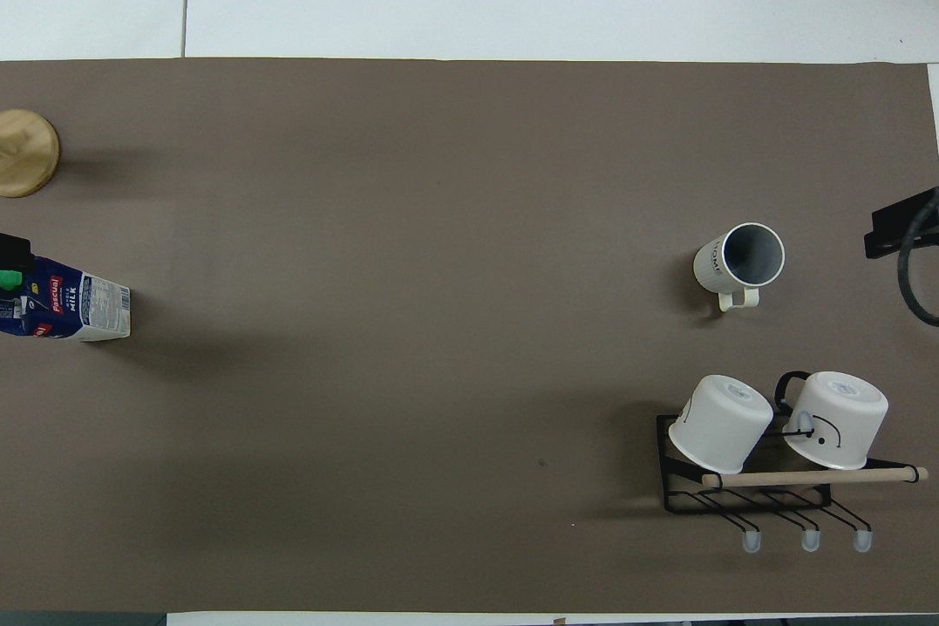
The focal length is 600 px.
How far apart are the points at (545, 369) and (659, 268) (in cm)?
22.2
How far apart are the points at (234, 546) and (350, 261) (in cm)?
42.7
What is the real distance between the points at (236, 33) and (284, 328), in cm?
45.8
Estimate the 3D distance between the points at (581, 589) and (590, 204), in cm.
54.1
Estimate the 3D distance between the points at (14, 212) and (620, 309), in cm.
89.6
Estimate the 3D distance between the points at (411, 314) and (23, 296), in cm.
46.7
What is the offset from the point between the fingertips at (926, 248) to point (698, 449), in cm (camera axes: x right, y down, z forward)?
-9.0, 21.6, 21.7
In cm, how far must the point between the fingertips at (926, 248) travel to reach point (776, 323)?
37.4
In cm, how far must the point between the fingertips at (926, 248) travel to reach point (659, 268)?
37.8
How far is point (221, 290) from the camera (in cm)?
86.2
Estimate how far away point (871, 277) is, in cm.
85.5
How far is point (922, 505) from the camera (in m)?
0.822
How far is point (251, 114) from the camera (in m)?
0.889
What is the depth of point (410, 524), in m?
0.825
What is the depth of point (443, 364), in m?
0.846
